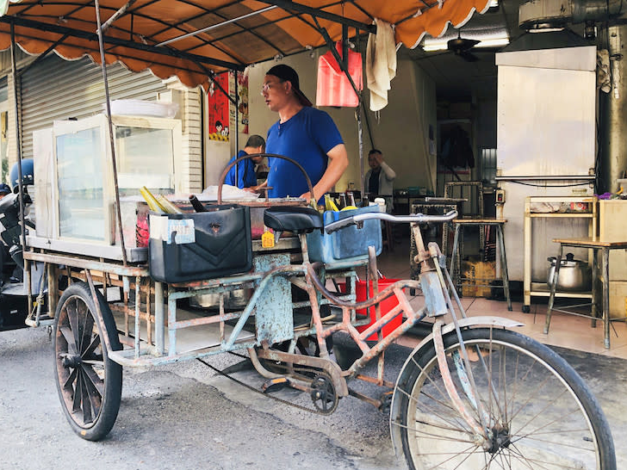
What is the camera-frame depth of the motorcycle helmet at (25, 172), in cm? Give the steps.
Opposite edges: (15, 162), (15, 192)
Real size across the view ~ 29.0 cm
Size in the image = 192 - 162 = 30 px
Focal length ~ 580 px
Distance = focal length * real size / size in the image = 580 * 29.0 / 30 = 560.7 cm
